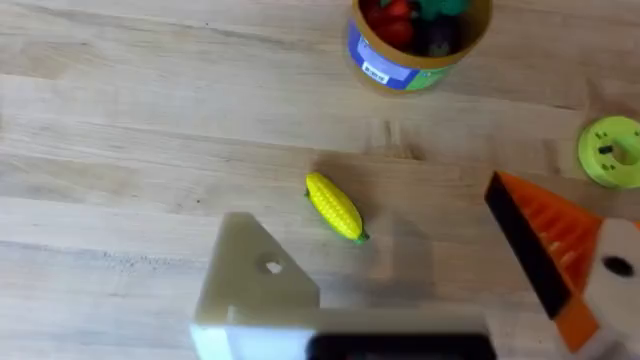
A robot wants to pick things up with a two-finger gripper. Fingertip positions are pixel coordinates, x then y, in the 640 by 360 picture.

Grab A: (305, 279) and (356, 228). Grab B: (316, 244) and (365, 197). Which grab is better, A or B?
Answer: B

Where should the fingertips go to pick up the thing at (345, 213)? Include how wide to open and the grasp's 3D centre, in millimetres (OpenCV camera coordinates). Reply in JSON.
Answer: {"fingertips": [[316, 228], [351, 196]], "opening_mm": 54, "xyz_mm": [19, 32, 403]}

